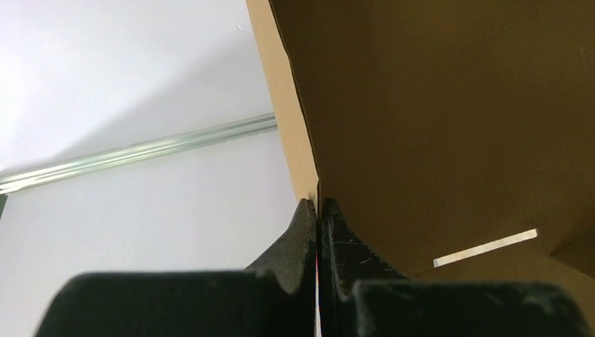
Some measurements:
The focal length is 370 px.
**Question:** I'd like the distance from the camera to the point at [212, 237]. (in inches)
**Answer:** Approximately 30 in.

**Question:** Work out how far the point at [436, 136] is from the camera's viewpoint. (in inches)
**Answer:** Approximately 7 in.

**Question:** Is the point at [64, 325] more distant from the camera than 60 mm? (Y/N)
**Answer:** N.

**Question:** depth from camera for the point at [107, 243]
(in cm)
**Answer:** Approximately 80 cm.

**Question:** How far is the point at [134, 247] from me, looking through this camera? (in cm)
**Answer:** Approximately 78 cm.

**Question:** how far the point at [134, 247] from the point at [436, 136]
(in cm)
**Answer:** Approximately 75 cm.

